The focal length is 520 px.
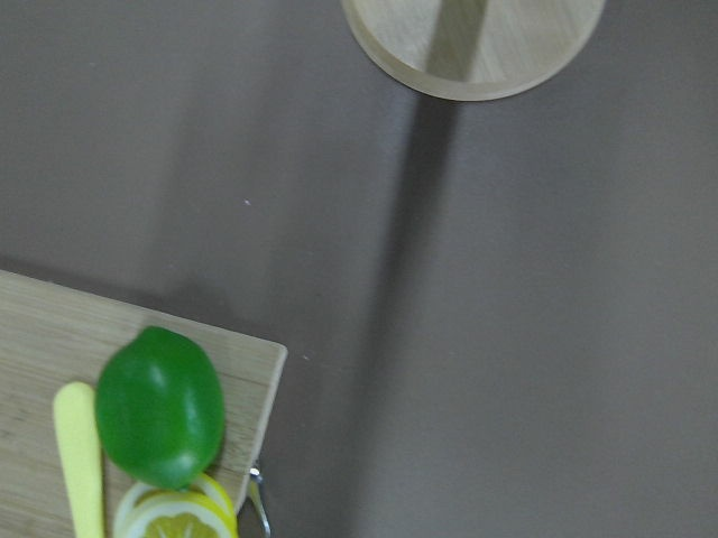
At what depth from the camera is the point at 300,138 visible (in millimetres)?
291

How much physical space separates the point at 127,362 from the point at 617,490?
24.8cm

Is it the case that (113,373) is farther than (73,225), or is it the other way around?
(73,225)

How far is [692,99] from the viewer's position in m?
0.29

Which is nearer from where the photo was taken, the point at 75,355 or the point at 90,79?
the point at 75,355

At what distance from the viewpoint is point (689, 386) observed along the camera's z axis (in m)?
0.27

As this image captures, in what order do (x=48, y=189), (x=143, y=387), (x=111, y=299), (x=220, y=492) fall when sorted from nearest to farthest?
(x=143, y=387) < (x=220, y=492) < (x=111, y=299) < (x=48, y=189)

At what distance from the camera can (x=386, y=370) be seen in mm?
276

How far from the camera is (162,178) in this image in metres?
0.29

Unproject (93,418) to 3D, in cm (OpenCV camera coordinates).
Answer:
(-13.2, 7.5, 25.6)

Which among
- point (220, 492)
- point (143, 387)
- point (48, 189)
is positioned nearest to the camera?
point (143, 387)

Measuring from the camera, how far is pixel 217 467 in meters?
0.26

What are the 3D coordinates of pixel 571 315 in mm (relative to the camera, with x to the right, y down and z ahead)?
(113, 26, 277)

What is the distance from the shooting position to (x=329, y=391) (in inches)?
10.86

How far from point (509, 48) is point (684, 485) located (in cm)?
24.8

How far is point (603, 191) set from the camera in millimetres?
283

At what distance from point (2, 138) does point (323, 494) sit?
0.882ft

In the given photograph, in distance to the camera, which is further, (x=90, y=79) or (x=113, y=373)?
(x=90, y=79)

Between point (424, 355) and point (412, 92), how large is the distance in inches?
5.78

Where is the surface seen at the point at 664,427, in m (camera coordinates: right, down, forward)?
(0.159, 0.084, 0.270)

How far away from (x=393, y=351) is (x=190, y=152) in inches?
6.23

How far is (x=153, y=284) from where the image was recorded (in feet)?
0.93

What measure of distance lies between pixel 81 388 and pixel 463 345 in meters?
0.20
